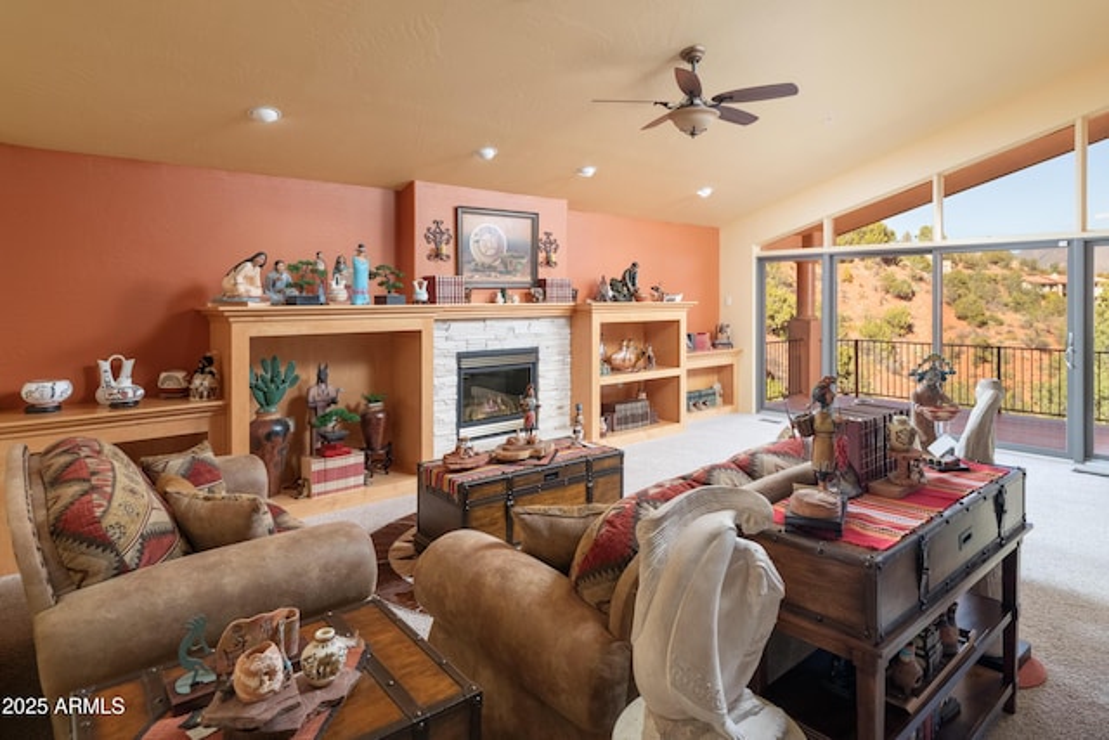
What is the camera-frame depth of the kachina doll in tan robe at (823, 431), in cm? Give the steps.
Edges: (824, 376), (824, 488)
Physical size across the line of sight ≈ 31.6 cm
Size in pixels = 488 - 376 = 112 px
Focal length ≈ 660 px
Depth = focal length * physical size / size in pixels = 660 * 31.6 / 112 = 186.2 cm
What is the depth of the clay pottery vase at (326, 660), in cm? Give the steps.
Edges: (339, 635), (307, 682)
Physical size across the line of sight ≈ 13.3 cm
Size in pixels = sqrt((339 - 307)^2 + (682 - 635)^2) = 57 px
Depth = focal length * physical size / size in pixels = 660 * 13.3 / 57 = 154.0 cm
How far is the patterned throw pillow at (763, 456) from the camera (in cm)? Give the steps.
Edges: (738, 467), (807, 443)
Physical size across the line of sight ≈ 26.9 cm
Size in pixels = sqrt((807 - 738)^2 + (467 - 443)^2) = 73 px
Depth = focal length * physical size / size in pixels = 660 * 26.9 / 73 = 243.2 cm
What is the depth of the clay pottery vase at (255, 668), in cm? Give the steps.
Edges: (261, 642), (261, 701)
Physical size across the line of sight ≈ 12.4 cm
Size in pixels = 701 - 642 = 59 px
Depth = focal length * physical size / size in pixels = 660 * 12.4 / 59 = 138.7 cm
